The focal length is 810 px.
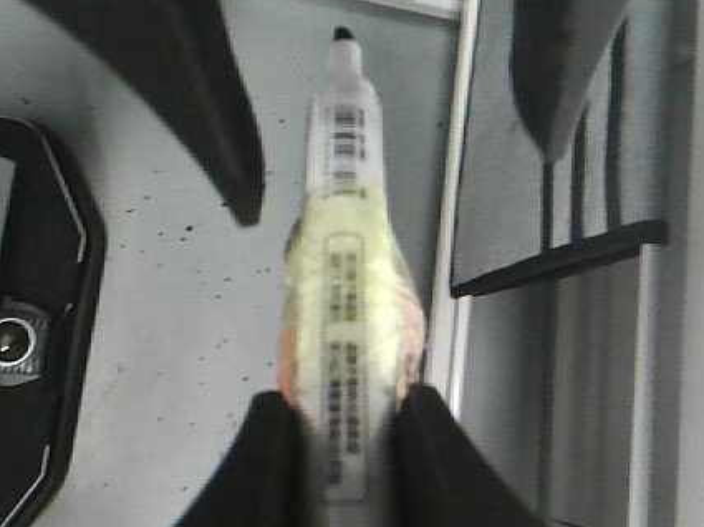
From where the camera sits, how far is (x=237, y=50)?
1109 mm

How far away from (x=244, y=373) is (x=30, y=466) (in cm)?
27.6

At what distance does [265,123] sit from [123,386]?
0.39 metres

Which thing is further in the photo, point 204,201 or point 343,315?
point 204,201

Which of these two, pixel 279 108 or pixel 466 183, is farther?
pixel 279 108

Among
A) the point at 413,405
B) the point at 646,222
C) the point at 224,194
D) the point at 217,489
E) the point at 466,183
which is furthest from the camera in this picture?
the point at 466,183

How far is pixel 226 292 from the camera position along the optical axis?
105.5 centimetres

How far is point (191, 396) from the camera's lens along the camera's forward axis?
102.8 centimetres

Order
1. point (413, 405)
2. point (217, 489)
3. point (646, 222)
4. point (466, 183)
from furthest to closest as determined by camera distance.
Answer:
point (466, 183), point (646, 222), point (413, 405), point (217, 489)

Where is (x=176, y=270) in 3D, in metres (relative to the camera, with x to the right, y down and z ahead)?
(-0.226, 0.009, 1.046)

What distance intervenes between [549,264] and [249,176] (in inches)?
14.95

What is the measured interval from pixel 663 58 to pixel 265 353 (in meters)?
0.73

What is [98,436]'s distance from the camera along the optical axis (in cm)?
99.8

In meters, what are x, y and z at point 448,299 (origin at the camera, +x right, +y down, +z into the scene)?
(0.080, 0.030, 0.678)

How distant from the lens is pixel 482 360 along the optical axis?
3.601 ft

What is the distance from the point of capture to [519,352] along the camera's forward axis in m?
1.11

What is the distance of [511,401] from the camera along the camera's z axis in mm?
1096

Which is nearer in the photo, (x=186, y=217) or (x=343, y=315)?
(x=343, y=315)

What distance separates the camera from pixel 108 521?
98.8cm

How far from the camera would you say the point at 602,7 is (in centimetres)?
12.0

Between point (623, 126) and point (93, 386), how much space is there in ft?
2.53

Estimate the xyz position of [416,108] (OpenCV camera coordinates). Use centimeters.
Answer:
(9.1, -21.8, 113.4)

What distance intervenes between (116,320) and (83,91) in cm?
30.3
